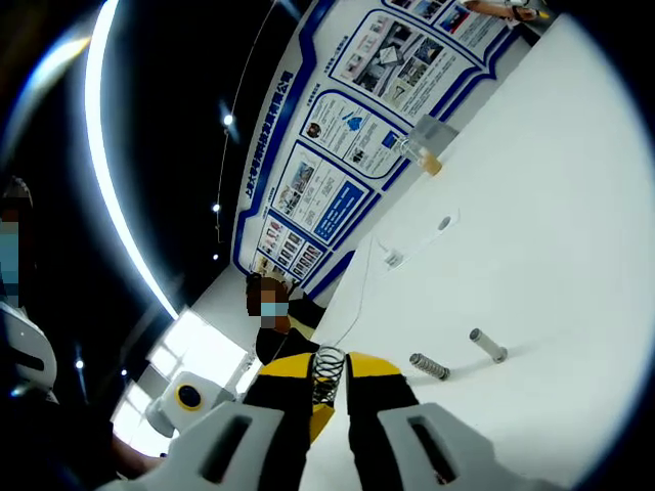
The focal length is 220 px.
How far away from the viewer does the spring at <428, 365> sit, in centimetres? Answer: 19.0
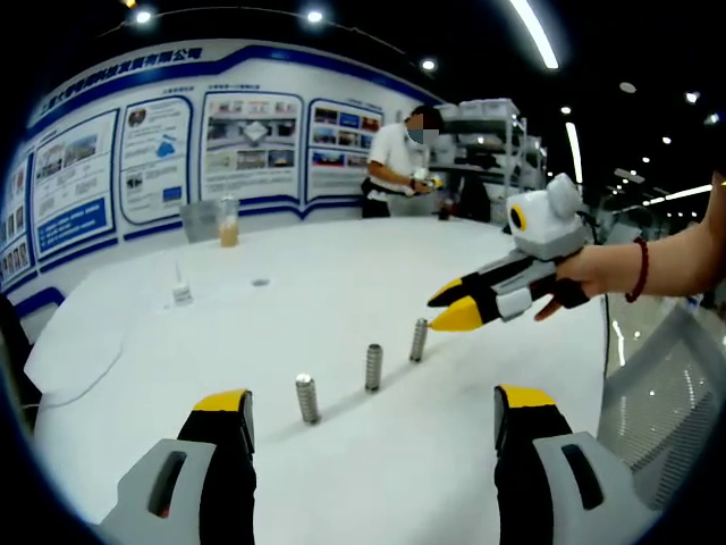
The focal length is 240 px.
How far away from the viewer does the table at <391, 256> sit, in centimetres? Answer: 69.4
